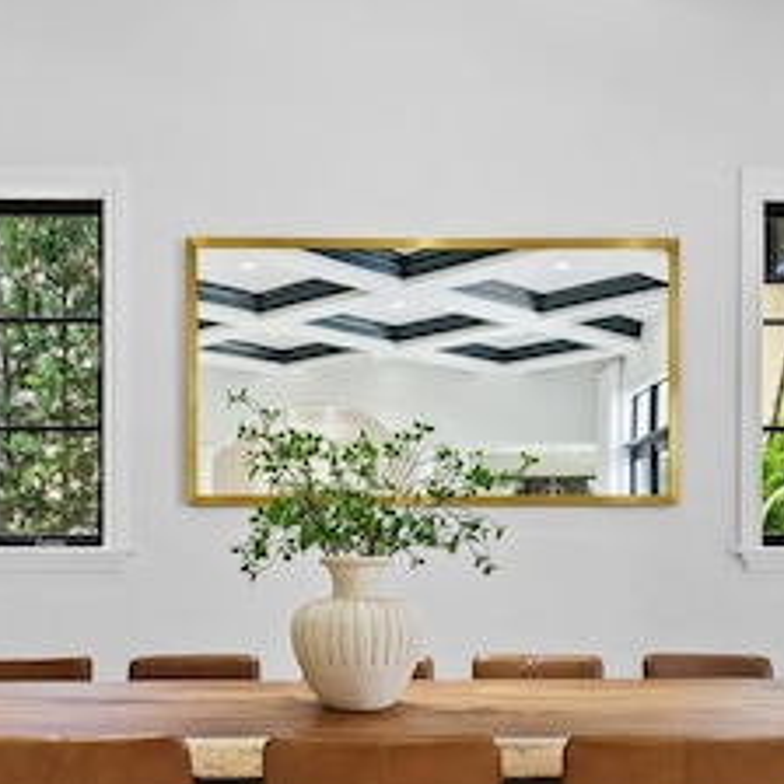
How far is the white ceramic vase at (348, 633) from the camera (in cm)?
261.1
